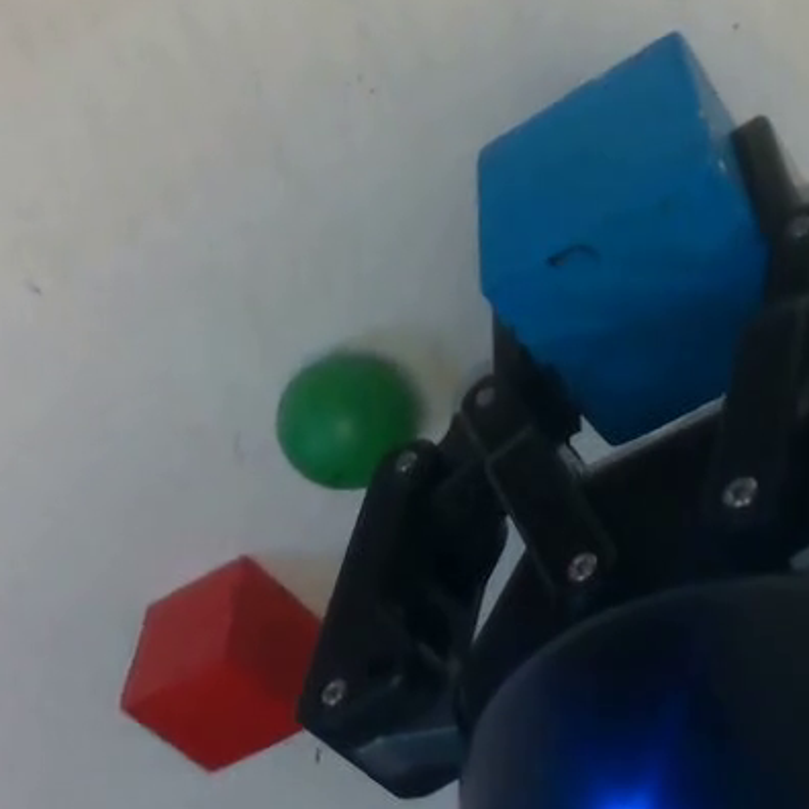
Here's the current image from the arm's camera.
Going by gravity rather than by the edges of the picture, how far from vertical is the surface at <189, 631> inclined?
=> about 0°
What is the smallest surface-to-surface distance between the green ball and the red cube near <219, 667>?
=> about 3.2 inches
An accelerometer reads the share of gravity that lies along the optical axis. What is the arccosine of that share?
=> about 39°
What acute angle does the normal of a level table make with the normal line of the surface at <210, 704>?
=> about 1°
